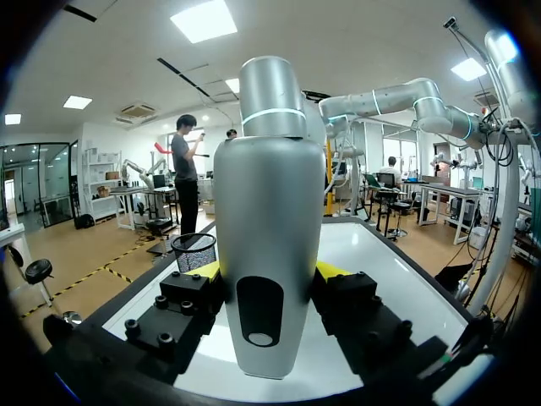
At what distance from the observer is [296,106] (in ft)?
0.754

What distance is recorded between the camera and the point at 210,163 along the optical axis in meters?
5.346

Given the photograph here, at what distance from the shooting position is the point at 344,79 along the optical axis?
2584 mm

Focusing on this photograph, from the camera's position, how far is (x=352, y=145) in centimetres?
196.1

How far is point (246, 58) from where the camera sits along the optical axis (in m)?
2.025

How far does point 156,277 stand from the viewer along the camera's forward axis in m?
0.309

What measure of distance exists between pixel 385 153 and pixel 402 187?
1908 millimetres

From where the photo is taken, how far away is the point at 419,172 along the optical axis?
127.39 inches

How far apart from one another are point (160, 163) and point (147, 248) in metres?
2.042

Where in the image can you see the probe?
[266,255]

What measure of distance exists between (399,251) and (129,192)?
3522 mm

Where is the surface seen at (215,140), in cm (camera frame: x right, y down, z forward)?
(-176.4, -181.0, 533.1)

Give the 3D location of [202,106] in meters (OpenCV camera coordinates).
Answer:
(-1.639, -2.206, 3.697)

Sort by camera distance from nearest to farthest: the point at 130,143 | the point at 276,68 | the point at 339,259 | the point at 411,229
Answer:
the point at 276,68 → the point at 339,259 → the point at 411,229 → the point at 130,143

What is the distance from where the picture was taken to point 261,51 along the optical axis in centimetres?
184.9

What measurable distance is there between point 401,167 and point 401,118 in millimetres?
1671

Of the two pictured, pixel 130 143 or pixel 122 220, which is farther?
pixel 130 143

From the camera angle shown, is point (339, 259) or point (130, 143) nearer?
point (339, 259)
